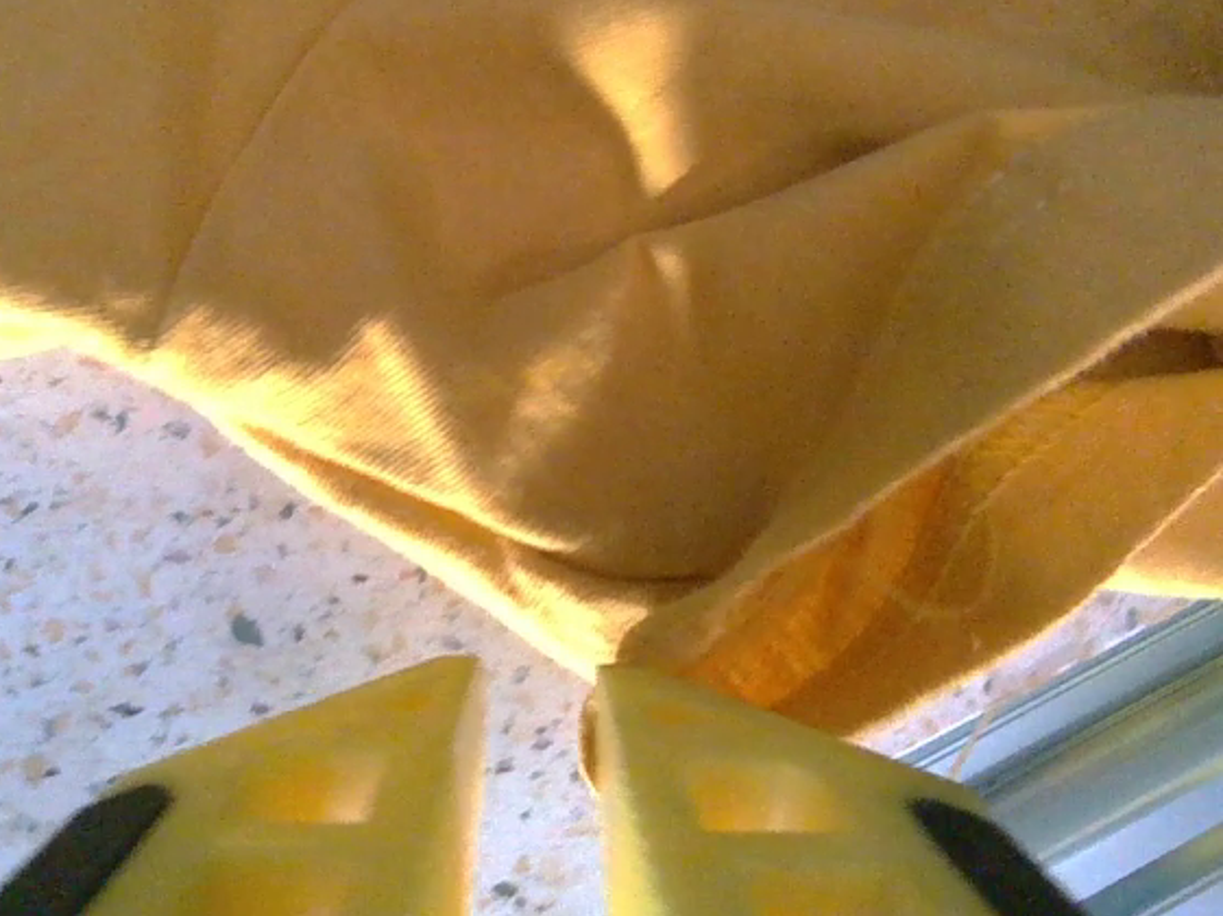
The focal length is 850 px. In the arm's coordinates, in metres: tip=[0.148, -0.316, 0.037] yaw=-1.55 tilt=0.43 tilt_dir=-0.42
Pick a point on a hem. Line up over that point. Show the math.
Hem: at (580, 627)
Where the gripper would land: (509, 643)
Error right in the picture: about 0.008 m
Error up in the picture: about 0.004 m
Picture right, in the arm's axes = (cos(yaw), sin(yaw)) = (cos(-1.55), sin(-1.55)) = (0.021, -1.000)
Picture up, in the arm's axes = (-sin(yaw), cos(yaw)) = (1.000, 0.021)
Move = error right * picture right + error up * picture up = 0.008 * (0.021, -1.000) + 0.004 * (1.000, 0.021) = (0.004, -0.008) m
Goal = tip + move = (0.148, -0.316) + (0.004, -0.008) = (0.152, -0.324) m
Distance to move = sqrt(0.004^2 + (-0.008)^2) = 0.009 m
Lined up to begin with (within 0.02 m)? 0.009 < 0.02, so yes
